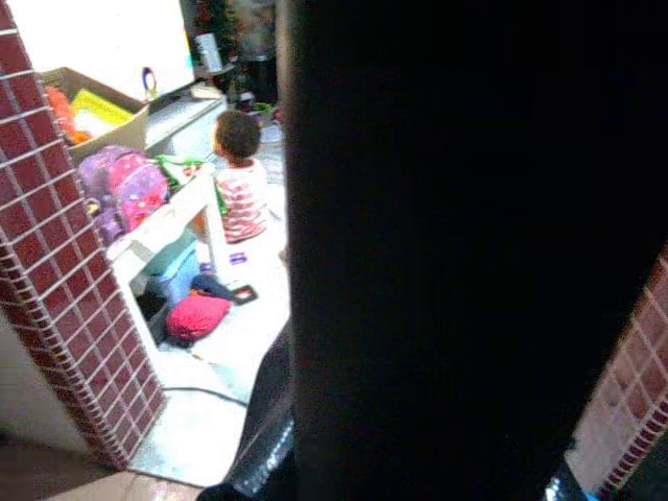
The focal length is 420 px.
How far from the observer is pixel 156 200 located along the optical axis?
37.44 inches

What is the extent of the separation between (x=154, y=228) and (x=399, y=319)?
974 millimetres

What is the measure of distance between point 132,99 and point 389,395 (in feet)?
3.906

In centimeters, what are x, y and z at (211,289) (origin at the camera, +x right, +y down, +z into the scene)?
(-36.0, 12.7, 125.0)

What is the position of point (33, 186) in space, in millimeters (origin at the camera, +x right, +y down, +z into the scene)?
(-424, -86, 596)

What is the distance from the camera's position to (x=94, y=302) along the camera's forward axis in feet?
2.408

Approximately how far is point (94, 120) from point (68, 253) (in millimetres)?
542

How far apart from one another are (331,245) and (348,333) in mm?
14

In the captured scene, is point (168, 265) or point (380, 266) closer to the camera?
point (380, 266)

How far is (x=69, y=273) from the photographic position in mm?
673

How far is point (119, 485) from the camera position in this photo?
2.744 feet

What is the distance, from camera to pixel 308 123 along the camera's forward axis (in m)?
0.052

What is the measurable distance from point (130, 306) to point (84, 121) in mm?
505

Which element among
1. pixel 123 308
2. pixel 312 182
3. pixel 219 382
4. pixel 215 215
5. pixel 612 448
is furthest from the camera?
pixel 215 215

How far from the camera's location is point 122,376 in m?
0.827

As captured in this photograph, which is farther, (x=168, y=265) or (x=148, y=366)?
(x=168, y=265)

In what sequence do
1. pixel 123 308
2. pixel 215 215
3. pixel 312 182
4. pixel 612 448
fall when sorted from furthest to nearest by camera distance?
pixel 215 215, pixel 123 308, pixel 612 448, pixel 312 182

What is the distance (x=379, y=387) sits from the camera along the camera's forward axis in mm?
66

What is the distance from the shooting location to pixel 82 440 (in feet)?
2.737

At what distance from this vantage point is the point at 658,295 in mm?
526

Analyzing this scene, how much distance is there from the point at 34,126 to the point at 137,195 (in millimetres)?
314

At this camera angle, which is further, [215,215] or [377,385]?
[215,215]

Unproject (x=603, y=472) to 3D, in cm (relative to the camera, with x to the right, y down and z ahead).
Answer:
(39.0, 32.5, 60.6)
